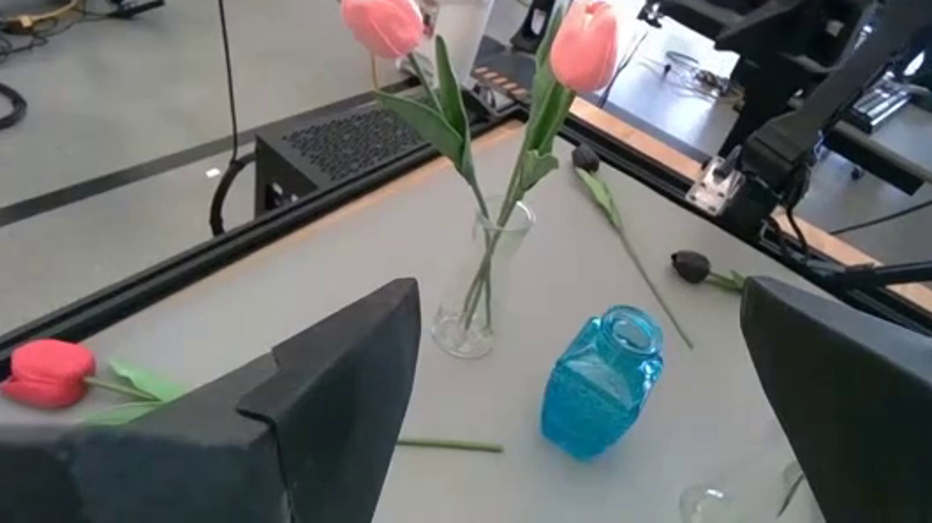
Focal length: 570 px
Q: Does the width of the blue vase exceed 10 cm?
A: no
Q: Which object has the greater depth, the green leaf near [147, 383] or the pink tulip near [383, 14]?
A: green leaf
